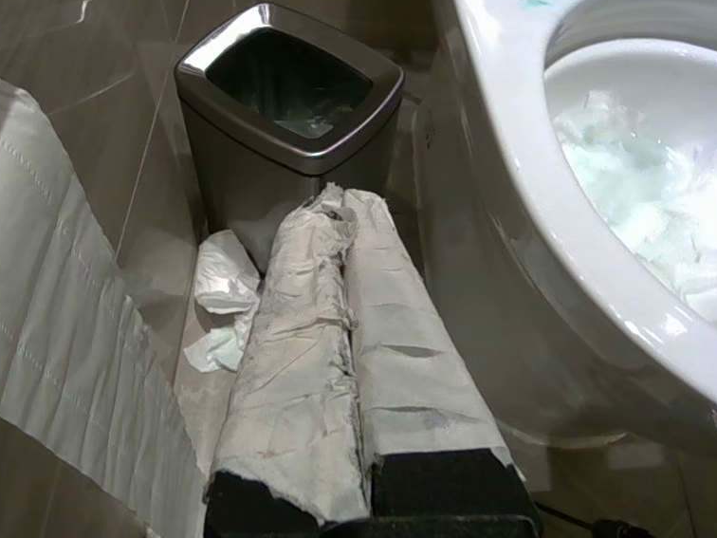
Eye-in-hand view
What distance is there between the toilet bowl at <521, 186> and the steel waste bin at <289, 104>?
Approximately 412 mm.

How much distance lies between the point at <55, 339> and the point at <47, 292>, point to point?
Approximately 19 mm.

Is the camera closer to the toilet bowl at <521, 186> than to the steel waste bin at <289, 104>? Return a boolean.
True

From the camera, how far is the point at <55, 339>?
Approximately 228 mm.

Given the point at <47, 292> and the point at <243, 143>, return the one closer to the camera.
The point at <47, 292>.

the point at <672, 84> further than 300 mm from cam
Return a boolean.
True

